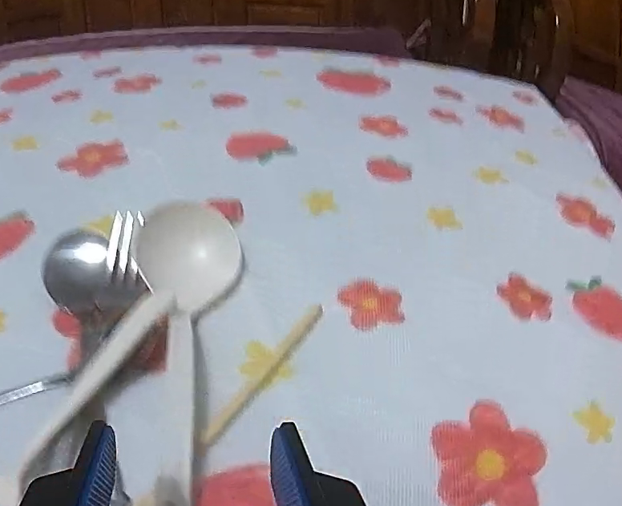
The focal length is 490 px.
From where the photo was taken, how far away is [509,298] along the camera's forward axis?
26.4 centimetres

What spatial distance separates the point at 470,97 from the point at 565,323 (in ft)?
1.111

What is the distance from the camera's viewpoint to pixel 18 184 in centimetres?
32.0

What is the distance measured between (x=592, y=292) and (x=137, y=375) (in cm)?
27.0

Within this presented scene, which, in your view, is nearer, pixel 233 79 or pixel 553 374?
pixel 553 374

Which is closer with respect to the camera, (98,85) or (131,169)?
(131,169)

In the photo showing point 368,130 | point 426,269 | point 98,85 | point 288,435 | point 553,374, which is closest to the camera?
point 288,435

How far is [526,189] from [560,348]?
163mm

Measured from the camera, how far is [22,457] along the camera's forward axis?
0.523 ft

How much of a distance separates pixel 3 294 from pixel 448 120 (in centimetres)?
40.2

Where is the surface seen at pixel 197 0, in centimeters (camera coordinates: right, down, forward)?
(-25.0, -65.0, 112.1)

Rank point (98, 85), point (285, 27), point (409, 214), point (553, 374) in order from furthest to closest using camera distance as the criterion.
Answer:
point (285, 27) > point (98, 85) > point (409, 214) > point (553, 374)

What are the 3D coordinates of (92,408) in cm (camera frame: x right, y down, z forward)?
(-8.9, 6.4, 18.3)

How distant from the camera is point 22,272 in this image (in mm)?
246

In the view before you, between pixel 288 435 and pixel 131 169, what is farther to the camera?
pixel 131 169

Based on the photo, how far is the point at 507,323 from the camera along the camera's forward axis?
249 millimetres

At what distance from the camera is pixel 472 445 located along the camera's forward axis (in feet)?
0.625

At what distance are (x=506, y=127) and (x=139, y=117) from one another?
1.153 feet

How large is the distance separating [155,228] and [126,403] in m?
0.092

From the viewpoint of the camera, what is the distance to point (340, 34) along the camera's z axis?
42.36 inches

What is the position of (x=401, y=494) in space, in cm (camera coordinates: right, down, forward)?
(3.8, 8.9, 17.1)

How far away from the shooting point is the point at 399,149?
1.276ft

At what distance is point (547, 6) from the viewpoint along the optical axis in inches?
24.35
